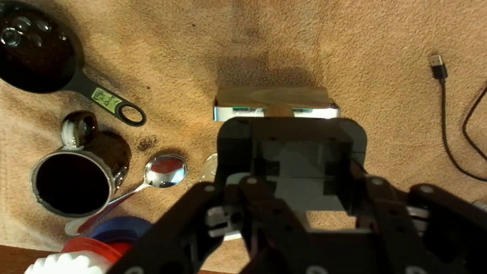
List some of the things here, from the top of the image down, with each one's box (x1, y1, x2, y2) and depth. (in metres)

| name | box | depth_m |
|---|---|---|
| black frying pan | [0, 1, 146, 126] | 0.296 |
| clear glass object | [12, 16, 32, 32] | 0.284 |
| clear glass object | [37, 20, 51, 32] | 0.289 |
| clear glass object | [0, 27, 21, 47] | 0.284 |
| clear glass object | [28, 34, 43, 47] | 0.291 |
| black USB cable | [430, 55, 487, 182] | 0.339 |
| dark ceramic mug | [31, 111, 131, 218] | 0.305 |
| clear glass object | [199, 153, 218, 182] | 0.363 |
| silver metal spoon | [65, 155, 187, 236] | 0.334 |
| red plastic cup | [61, 237, 122, 263] | 0.298 |

